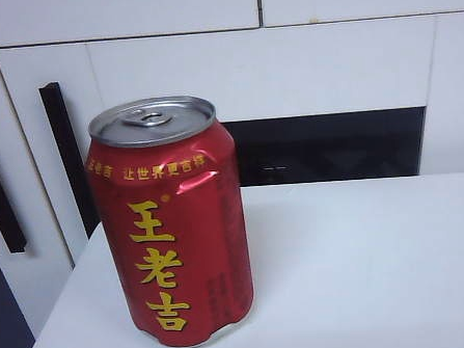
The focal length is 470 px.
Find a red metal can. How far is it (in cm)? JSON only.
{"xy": [171, 221], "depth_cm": 19.6}
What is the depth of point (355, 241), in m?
0.30
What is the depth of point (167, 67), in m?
0.36
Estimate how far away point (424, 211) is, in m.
0.33
